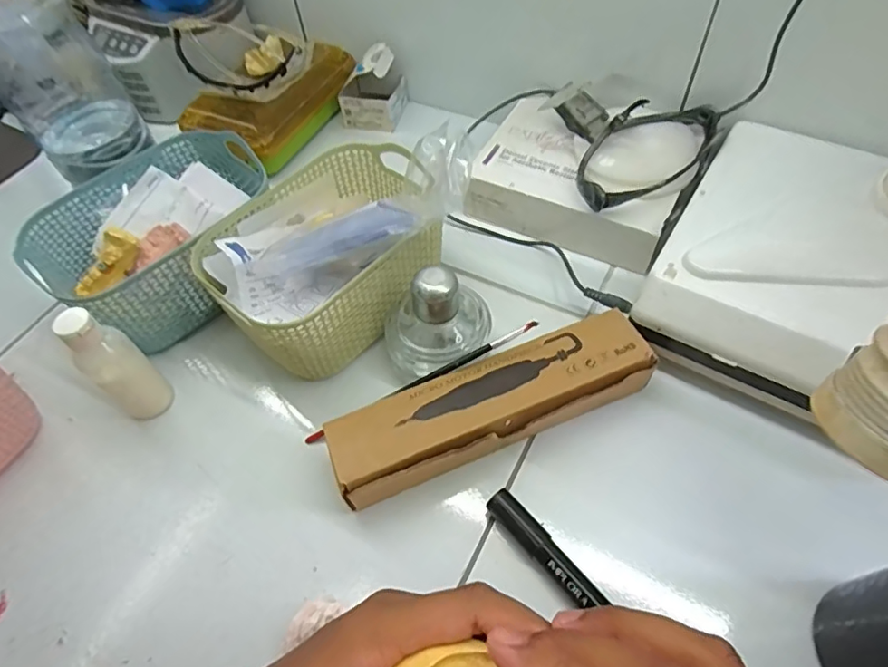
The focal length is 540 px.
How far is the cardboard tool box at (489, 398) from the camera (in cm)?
35.5
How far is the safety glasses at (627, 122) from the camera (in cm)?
42.0
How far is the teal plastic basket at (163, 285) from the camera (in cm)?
43.5
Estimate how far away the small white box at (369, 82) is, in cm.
55.2
